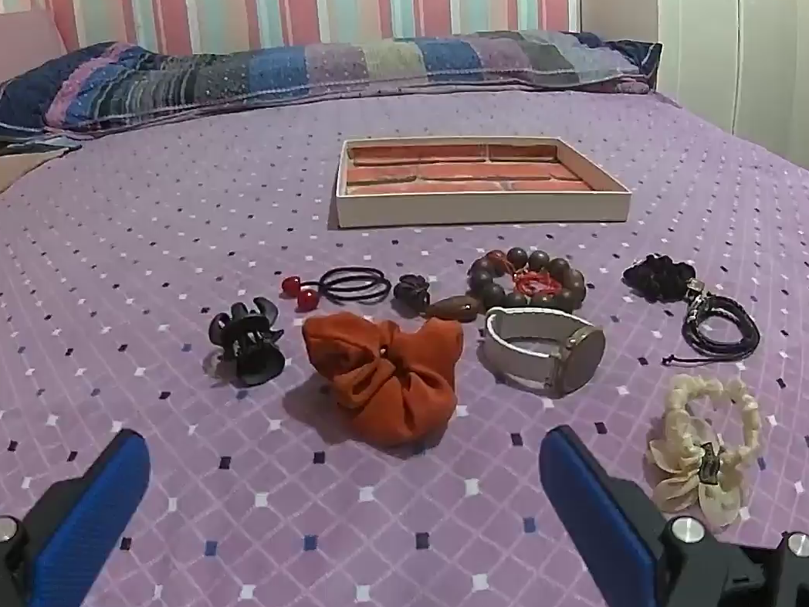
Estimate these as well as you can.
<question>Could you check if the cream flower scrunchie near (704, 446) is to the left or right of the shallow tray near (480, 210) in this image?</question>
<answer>right</answer>
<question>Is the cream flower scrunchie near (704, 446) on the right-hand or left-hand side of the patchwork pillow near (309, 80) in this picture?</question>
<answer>right</answer>
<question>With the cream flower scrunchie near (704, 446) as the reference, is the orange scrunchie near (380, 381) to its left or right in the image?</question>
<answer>left</answer>
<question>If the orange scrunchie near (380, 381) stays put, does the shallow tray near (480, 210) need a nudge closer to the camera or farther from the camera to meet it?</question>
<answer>closer</answer>
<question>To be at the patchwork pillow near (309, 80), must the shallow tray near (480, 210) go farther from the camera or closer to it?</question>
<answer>farther</answer>
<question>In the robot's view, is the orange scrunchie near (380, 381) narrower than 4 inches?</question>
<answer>Yes</answer>
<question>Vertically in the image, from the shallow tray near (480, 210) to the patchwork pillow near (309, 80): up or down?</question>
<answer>up</answer>
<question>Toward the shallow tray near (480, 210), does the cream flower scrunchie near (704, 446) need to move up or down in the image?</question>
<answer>up</answer>
